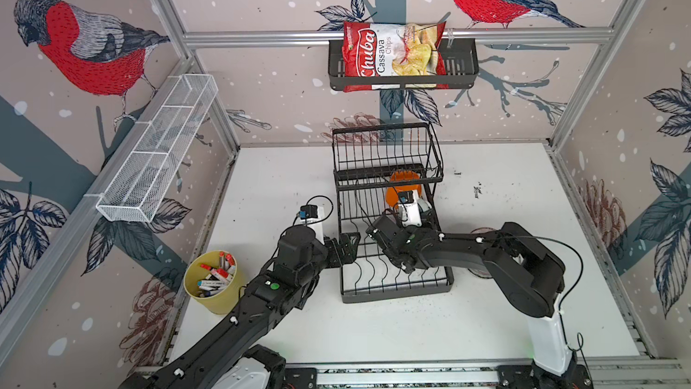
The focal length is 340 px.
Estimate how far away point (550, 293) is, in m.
0.52
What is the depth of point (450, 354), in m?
0.79
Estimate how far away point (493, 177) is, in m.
1.15
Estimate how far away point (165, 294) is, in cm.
88.5
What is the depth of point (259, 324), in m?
0.54
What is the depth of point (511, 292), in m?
0.52
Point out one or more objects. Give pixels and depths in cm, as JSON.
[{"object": "white wire mesh shelf", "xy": [183, 105], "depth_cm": 90.2}]
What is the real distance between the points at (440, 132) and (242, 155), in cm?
72.7
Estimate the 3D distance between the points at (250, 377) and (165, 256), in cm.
45.9
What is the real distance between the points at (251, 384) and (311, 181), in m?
0.65
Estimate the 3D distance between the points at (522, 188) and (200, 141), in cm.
105.2
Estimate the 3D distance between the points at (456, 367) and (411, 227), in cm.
33.6
